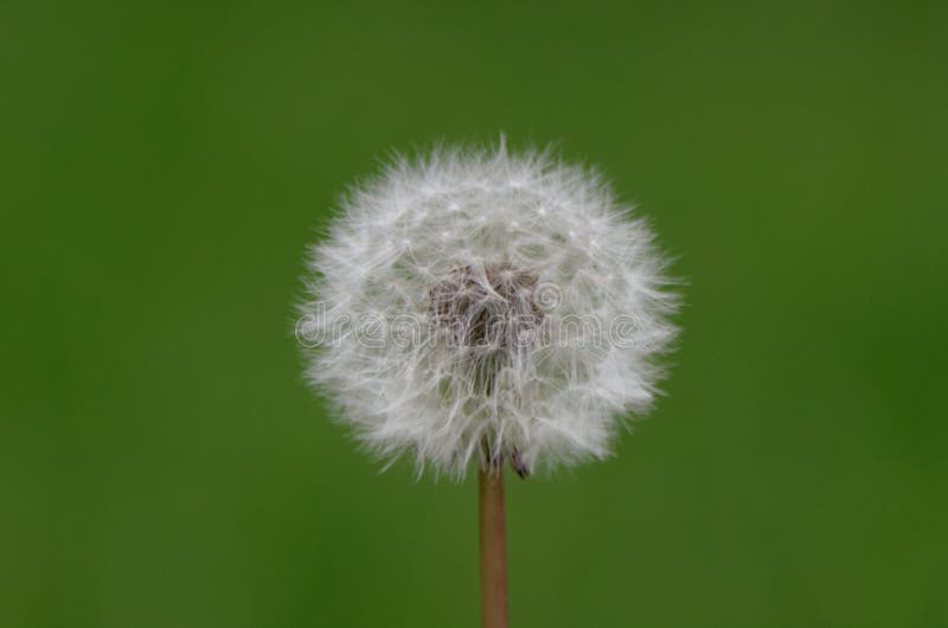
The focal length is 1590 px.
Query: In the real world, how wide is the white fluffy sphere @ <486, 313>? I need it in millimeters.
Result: 46 millimeters.
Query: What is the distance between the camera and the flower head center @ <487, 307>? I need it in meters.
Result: 0.186 meters.
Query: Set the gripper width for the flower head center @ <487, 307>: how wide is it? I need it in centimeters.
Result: 1.3 centimeters.
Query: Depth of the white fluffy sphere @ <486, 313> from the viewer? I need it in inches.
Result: 7.3 inches.
